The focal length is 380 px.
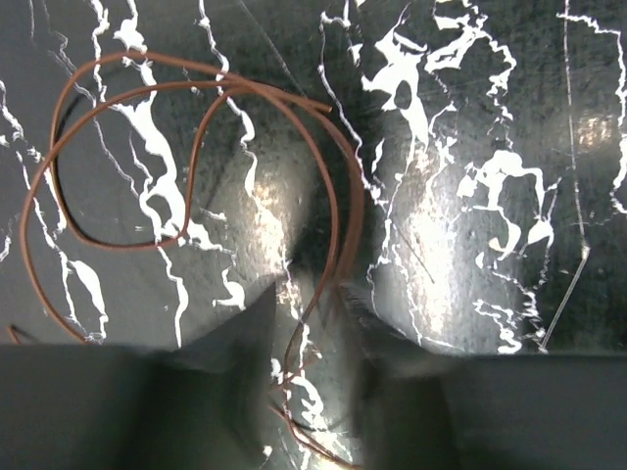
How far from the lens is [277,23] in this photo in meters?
0.133

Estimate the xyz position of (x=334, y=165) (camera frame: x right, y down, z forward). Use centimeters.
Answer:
(0.8, -2.8, 14.7)

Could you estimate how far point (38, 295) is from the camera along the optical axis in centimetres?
18.1

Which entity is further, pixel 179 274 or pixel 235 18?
pixel 179 274

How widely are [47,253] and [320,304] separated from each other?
139mm

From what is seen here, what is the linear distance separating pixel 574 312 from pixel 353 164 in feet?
0.360

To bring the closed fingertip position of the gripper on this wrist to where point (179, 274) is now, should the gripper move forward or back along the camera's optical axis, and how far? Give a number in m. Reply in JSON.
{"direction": "forward", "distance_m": 0.020}

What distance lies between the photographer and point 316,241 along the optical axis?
0.157 meters

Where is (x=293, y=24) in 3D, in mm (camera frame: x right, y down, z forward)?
(-8, -75, 132)

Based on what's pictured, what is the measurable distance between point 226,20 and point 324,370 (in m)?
0.134

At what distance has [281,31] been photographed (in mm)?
133

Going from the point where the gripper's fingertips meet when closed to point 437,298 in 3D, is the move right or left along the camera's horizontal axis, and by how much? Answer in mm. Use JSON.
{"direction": "right", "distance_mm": 53}

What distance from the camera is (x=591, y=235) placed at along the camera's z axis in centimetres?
14.5

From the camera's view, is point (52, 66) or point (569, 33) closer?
point (569, 33)

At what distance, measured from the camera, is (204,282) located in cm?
16.9

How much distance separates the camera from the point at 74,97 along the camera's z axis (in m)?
0.149

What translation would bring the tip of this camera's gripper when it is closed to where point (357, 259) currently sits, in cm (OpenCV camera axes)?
(1.9, -1.0, 0.9)

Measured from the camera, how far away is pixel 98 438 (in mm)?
30

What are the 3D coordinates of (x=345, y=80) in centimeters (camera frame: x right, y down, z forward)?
(1.1, -5.7, 13.7)

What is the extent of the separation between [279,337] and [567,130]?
0.124 m

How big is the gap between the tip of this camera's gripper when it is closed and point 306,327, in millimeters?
56

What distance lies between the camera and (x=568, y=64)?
0.127 metres

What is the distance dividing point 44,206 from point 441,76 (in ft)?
0.562

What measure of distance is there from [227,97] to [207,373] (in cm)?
12.9
